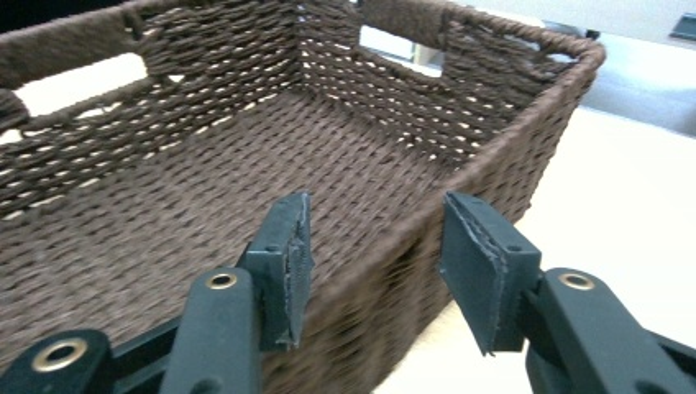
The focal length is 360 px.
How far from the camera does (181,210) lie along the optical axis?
26.7 centimetres

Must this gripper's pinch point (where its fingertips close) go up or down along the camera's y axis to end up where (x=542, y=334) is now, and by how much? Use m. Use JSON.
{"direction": "down", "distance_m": 0.019}

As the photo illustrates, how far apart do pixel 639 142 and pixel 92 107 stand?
474 mm

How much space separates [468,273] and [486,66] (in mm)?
210

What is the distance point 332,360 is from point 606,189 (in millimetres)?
287

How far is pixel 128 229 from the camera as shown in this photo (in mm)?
255

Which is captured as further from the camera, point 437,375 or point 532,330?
point 437,375

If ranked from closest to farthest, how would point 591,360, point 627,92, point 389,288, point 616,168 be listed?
point 591,360 < point 389,288 < point 616,168 < point 627,92

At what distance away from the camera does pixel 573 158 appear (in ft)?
1.048

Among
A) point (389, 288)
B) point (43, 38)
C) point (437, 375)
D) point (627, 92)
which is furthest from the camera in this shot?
point (627, 92)

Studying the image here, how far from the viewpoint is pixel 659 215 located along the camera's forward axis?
27.5 cm

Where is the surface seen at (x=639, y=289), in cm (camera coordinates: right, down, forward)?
(19.1, 6.1, 23.2)

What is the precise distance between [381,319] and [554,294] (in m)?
0.081

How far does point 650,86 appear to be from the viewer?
4.989ft

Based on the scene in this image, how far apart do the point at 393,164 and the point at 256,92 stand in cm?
15.7

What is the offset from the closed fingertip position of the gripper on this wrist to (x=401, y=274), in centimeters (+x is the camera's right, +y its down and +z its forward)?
(0.9, 2.0, 0.8)

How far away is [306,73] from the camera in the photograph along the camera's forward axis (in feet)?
1.206

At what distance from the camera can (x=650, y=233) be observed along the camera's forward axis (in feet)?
0.861

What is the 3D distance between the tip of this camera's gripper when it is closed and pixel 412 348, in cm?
12.7

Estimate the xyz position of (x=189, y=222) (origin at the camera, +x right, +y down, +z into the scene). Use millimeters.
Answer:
(-115, 19, 260)

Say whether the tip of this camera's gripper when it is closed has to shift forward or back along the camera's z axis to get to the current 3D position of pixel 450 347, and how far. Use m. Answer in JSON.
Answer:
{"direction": "forward", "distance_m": 0.094}

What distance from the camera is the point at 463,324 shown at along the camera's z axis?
21.6cm

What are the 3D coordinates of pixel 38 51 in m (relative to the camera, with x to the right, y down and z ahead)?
(-0.197, -0.093, 0.227)

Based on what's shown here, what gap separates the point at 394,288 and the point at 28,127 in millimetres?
276

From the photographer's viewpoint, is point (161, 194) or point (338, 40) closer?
point (161, 194)

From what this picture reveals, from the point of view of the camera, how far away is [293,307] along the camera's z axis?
0.075 metres
